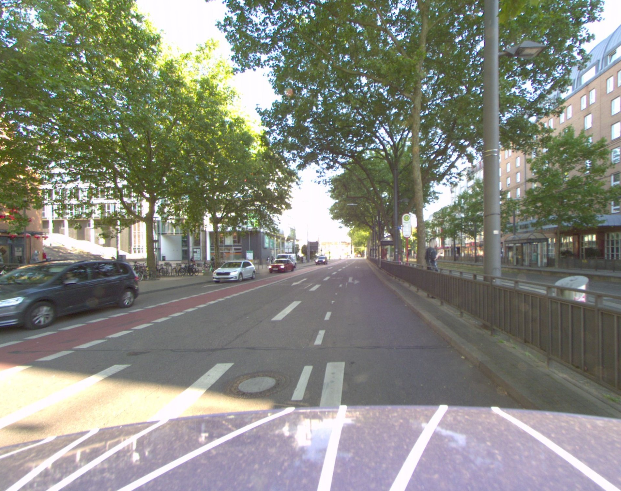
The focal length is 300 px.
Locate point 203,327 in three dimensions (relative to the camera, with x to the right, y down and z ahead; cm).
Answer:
(-260, 204, 766)

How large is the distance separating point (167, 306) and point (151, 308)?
512 millimetres

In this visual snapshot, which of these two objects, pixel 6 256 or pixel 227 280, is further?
pixel 6 256

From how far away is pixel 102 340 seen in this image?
693cm

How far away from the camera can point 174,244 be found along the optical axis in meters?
73.7

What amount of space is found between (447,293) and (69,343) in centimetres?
835

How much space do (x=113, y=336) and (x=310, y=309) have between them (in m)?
4.89

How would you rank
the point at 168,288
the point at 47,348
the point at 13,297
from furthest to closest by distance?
the point at 168,288 > the point at 13,297 > the point at 47,348

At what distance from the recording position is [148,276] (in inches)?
839

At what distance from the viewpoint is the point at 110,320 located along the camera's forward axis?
9.18 meters

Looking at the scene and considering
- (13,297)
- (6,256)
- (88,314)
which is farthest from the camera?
(6,256)

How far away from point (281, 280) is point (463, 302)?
1675 cm

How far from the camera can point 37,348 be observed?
6563mm

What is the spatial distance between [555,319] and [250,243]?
5980 centimetres

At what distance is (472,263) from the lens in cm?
3554

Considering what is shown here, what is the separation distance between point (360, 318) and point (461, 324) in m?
2.62

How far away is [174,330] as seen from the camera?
24.6 feet

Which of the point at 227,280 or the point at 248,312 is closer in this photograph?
the point at 248,312

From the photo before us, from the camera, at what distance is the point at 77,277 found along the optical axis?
29.9 ft

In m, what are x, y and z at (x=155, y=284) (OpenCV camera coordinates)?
(-9.30, 2.43, 19.19)

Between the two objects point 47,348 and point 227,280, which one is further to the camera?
point 227,280

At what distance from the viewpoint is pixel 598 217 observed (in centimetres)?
1974

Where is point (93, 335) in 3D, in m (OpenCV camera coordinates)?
(-5.00, 2.12, 7.48)
